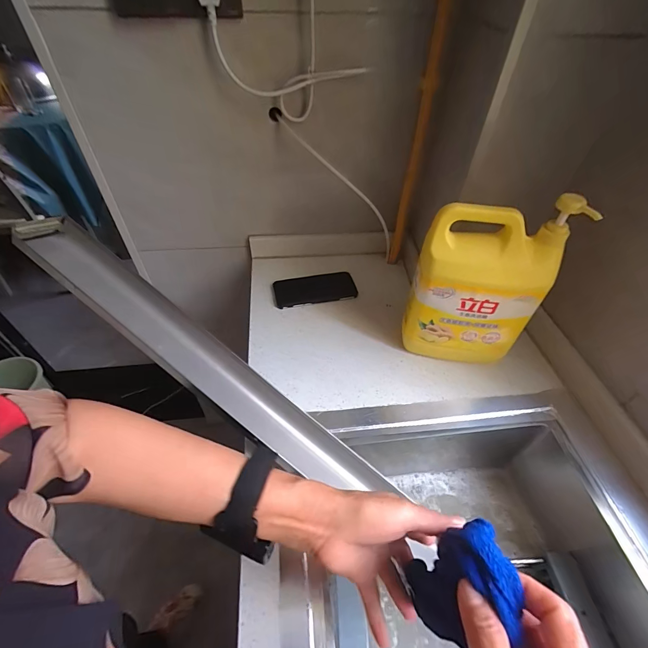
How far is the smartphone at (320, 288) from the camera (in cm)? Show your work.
Opposite edges: (273, 295), (355, 284)
Physical size across the line of sight ≈ 16.8 cm
Apparent size = √((355 − 273)² + (295 − 284)²) = 83 px
Focal length ≈ 350 px
Depth = focal length × physical size / apparent size = 350 × 16.8 / 83 = 70.8 cm
